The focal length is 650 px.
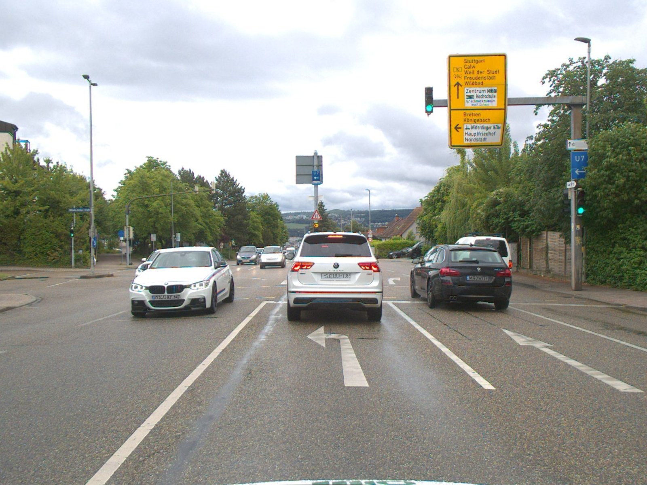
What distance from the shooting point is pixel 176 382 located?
6.96 m

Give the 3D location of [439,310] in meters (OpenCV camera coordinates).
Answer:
(2.61, 1.45, 14.69)

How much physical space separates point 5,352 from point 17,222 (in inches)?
1612

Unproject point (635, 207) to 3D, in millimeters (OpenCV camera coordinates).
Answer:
(11075, -1186, 23058)

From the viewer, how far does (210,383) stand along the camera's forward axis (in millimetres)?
6954

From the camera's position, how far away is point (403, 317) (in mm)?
12847

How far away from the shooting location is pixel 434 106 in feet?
72.0

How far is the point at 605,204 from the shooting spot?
68.8ft

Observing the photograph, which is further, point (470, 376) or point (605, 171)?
point (605, 171)

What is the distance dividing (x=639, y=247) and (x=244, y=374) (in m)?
17.3

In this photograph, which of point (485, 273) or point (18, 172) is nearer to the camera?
point (485, 273)

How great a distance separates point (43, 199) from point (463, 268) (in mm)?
42769

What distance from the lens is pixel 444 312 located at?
46.2 ft

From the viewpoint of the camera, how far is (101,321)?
13300 mm

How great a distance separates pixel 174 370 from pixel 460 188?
40.3 m

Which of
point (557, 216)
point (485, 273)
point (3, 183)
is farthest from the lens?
point (3, 183)

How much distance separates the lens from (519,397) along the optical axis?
20.9 ft

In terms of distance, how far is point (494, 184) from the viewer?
121 feet

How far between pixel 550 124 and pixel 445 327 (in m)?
17.6

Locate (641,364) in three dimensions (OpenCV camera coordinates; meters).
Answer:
(4.07, 1.49, 8.31)

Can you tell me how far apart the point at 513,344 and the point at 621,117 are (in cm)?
1642

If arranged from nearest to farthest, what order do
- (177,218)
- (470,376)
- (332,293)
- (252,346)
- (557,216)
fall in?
(470,376)
(252,346)
(332,293)
(557,216)
(177,218)

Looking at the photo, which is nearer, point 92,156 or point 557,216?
point 557,216
